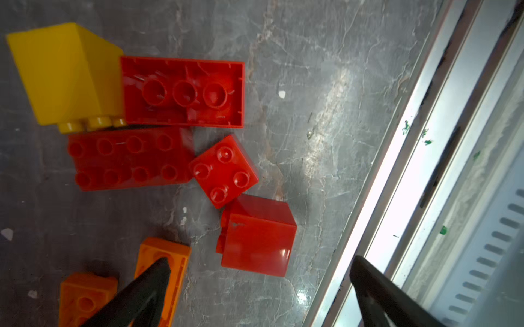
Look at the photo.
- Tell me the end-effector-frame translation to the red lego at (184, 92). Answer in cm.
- In the end effector's own frame, reaching the red lego at (184, 92) takes a move of 4.0 cm to the left, 7.4 cm up and 4.6 cm forward.
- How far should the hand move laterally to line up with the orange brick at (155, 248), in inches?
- Around 2.7 in to the left.
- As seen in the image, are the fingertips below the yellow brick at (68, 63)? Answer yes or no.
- Yes.
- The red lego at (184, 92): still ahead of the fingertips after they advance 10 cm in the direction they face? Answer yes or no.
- no
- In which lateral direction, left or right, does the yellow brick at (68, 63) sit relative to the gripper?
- Easy: left.
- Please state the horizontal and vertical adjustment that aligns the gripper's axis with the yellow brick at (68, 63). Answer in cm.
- It's 8.8 cm to the left and 8.8 cm up in the gripper's frame.
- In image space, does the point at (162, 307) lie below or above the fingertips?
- The point at (162, 307) appears below the fingertips in the picture.
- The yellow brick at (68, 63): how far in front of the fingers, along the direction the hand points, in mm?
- About 35 mm along the axis.
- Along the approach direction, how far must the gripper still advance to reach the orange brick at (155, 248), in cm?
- The orange brick at (155, 248) is 2.5 cm ahead.
